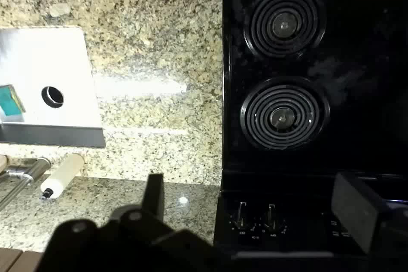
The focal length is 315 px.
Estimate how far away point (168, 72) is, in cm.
85.1
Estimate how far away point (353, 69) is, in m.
0.74
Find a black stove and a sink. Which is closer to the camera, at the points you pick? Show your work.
Black stove: at (345, 86), depth: about 76.4 cm
Sink: at (30, 77), depth: about 95.0 cm
Depths: 76.4 < 95.0
Closer to the camera: black stove
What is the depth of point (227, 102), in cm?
82.6
